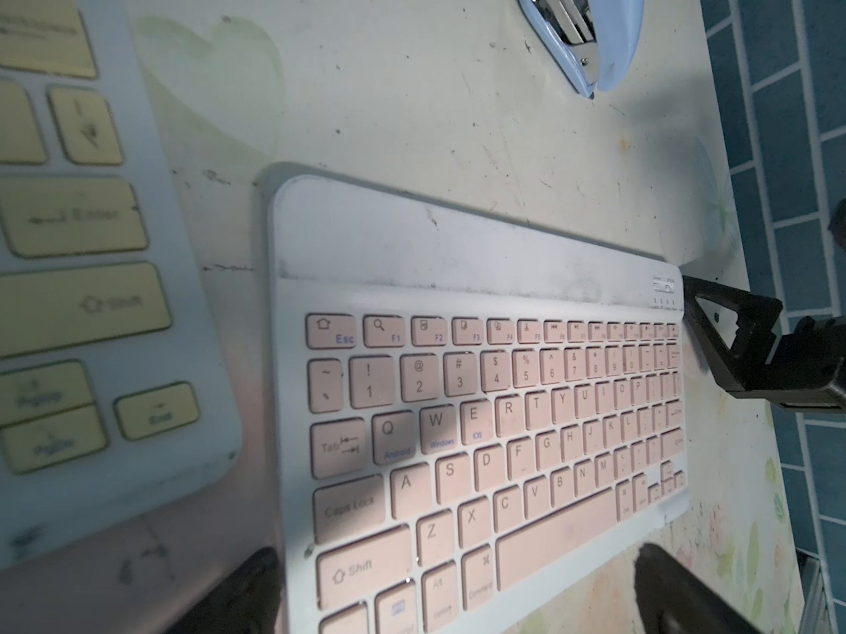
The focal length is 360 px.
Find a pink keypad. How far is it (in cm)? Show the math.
Position in the image: (482, 418)
Edge pixels: (478, 313), (493, 597)
Size in pixels = √((493 - 478)² + (597 - 313)²) = 284 px
True size ≈ 9.9 cm
Depth = focal length × true size / size in pixels = 360 × 9.9 / 284 = 12.5 cm
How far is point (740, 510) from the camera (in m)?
0.311
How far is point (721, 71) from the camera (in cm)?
36.1
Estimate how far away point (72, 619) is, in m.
0.071
